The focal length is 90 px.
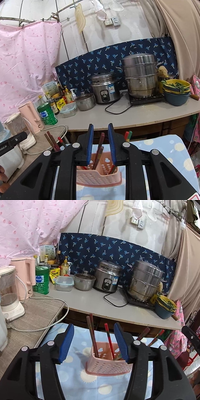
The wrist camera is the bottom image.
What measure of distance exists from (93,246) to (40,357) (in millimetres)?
1043

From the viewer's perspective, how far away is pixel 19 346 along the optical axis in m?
0.211

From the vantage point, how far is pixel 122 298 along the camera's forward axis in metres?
0.847

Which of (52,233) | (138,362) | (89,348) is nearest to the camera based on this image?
(138,362)

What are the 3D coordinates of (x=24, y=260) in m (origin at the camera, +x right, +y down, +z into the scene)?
(-0.387, -0.206, 0.341)

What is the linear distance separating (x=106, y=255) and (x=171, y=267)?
83.7 cm

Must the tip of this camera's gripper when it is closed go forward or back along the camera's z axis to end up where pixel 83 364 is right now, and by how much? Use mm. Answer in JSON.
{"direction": "forward", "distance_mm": 169}

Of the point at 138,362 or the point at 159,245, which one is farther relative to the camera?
the point at 159,245

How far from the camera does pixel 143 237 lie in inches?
34.73

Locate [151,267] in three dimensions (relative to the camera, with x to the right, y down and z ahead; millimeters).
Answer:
(400, -249, 616)

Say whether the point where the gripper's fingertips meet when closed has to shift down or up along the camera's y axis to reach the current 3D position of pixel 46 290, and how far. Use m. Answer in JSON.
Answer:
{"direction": "up", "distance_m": 0.103}

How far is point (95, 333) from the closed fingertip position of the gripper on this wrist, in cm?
36.4

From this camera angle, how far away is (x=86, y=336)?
43.3 cm

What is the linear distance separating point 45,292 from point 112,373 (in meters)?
0.605

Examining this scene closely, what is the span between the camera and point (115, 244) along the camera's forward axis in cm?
86.3

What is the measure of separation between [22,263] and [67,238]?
2.361 ft

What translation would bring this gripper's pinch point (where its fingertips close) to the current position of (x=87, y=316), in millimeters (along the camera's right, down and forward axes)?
(-20, 6, 98)

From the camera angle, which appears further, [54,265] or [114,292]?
[114,292]

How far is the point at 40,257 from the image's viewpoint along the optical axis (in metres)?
0.714

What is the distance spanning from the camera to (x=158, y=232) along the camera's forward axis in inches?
32.37

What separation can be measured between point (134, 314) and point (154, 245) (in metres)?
0.956

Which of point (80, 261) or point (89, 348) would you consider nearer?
point (89, 348)

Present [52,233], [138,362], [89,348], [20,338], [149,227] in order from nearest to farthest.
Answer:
[138,362] → [20,338] → [89,348] → [52,233] → [149,227]

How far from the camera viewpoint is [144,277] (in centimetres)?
67.1

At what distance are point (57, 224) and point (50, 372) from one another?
1.032 metres

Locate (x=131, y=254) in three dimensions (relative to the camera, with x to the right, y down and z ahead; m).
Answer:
(0.344, -0.495, 0.899)

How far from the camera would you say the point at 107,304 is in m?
0.685
